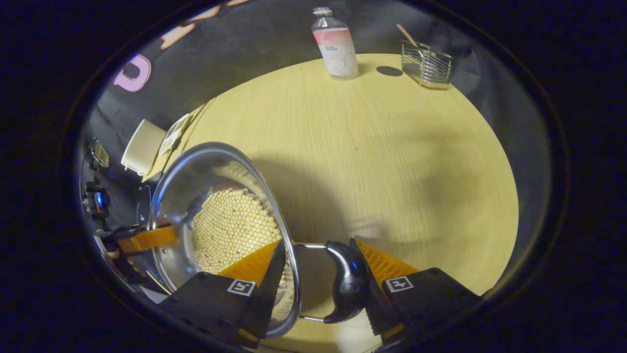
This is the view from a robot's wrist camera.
**Let me check the distance from pixel 193,164 to the pot at 196,171. Report lengths in inches. Digits only.**
0.6

**Let me check the distance from pixel 297,183 to pixel 393,215. Report lengths in inches. Digits only.**
4.6

**Let me check the distance from pixel 408,158 to pixel 206,226. Report lengths in inches. Digits only.**
12.1

**Let me check the distance from pixel 353,144 to pixel 268,100. Report lengths in inches. Digits only.**
8.4

**Pixel 268,100 further away than the pot at 196,171?**
Yes

**Estimate the depth separation of pixel 206,226 relative to pixel 408,158. Report lengths in inches. Digits only.**
1.6

**What depth does the camera see pixel 193,164 at in inches? Digits only.**
6.5

**which one is more distant pixel 353,144 or pixel 393,215**
pixel 353,144

